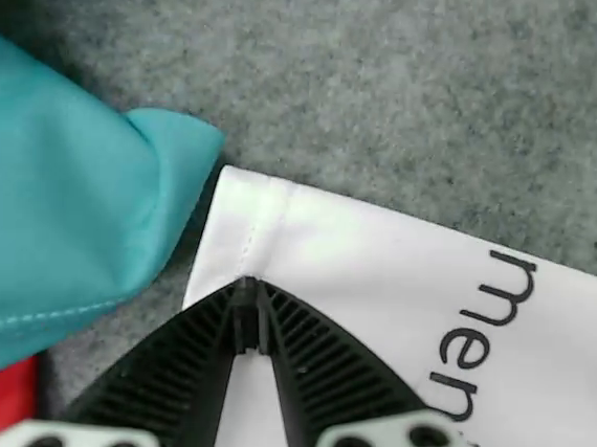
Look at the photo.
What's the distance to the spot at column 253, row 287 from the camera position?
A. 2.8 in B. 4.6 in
B
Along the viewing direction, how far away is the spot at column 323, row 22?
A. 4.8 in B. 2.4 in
A
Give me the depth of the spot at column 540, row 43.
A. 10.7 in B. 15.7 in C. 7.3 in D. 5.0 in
D
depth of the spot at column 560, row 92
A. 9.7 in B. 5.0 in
B
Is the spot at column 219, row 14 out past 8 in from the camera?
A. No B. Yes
A
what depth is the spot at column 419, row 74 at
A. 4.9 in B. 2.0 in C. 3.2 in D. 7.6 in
A
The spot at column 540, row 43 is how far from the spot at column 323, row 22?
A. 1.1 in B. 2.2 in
B
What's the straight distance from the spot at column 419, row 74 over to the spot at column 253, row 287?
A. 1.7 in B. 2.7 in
B
